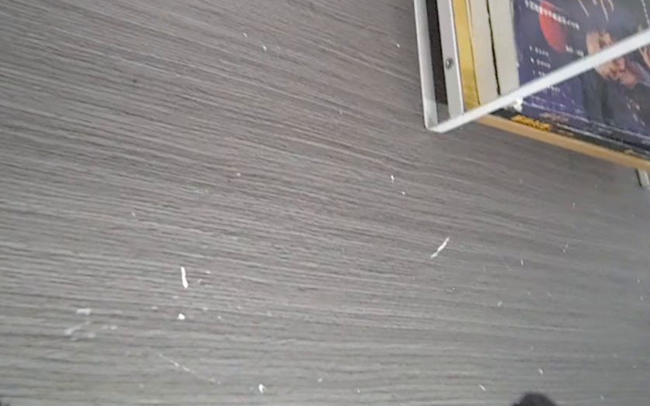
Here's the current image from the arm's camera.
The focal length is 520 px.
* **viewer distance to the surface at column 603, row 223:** 0.500 m
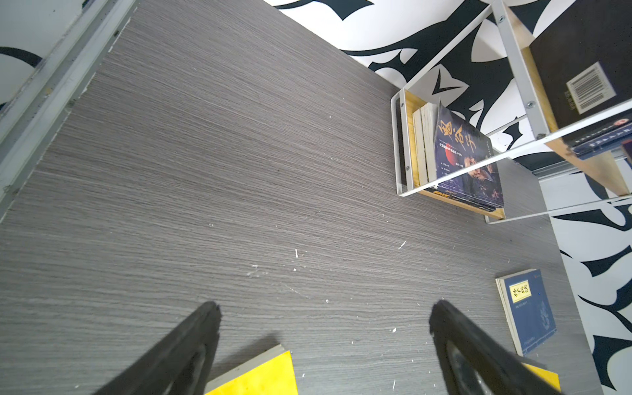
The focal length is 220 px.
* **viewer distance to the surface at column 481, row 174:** 0.428 m
